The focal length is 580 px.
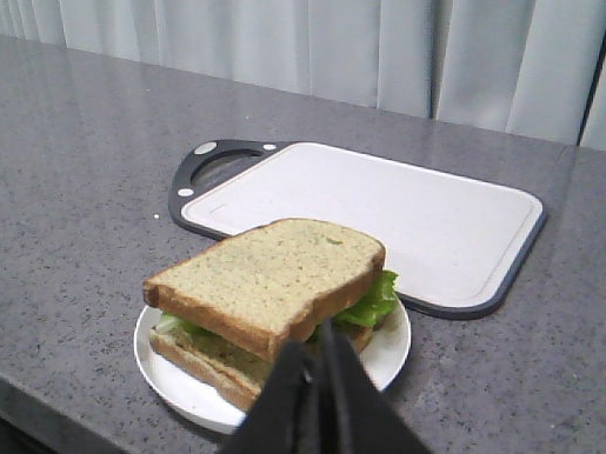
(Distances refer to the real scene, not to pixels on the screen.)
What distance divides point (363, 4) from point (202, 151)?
329mm

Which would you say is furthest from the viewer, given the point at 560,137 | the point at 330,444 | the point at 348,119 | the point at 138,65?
the point at 138,65

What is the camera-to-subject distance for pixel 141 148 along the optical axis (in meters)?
0.71

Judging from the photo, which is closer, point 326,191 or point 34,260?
point 34,260

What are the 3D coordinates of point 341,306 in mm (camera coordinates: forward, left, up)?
(350, -23, -48)

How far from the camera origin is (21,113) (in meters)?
0.82

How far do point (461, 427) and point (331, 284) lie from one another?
0.372 feet

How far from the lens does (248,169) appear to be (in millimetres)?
648

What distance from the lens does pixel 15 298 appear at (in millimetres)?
450

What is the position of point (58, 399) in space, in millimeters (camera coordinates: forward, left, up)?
(359, 150, -106)

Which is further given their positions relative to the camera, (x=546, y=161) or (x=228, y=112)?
(x=228, y=112)

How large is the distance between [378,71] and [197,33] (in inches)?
13.38

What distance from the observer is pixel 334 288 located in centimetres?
34.5

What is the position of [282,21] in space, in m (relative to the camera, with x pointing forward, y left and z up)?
(0.884, 0.030, 0.312)

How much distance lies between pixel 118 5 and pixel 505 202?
80.4 centimetres

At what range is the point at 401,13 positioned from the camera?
775 mm

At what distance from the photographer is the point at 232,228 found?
0.53 m

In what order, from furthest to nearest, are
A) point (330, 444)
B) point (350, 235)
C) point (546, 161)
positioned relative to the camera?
point (546, 161) > point (350, 235) > point (330, 444)

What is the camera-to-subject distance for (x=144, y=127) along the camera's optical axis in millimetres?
782

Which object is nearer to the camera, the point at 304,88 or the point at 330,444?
the point at 330,444

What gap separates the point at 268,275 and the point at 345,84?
572 mm

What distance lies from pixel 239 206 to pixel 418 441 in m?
0.50

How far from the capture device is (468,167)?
0.68m
